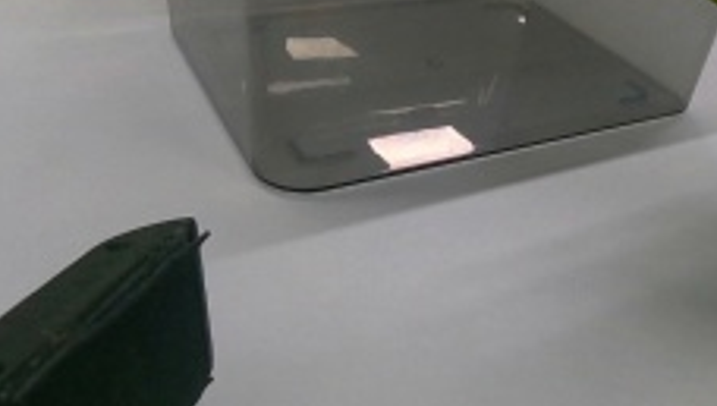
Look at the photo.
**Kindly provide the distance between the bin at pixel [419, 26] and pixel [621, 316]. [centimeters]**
11.7 centimeters

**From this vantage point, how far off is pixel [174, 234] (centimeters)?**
8.0 centimeters

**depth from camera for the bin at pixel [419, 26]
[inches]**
9.0 inches

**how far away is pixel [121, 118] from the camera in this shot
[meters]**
0.290 meters

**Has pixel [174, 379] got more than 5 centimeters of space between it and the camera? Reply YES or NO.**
YES

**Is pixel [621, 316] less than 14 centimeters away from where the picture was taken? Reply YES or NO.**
NO

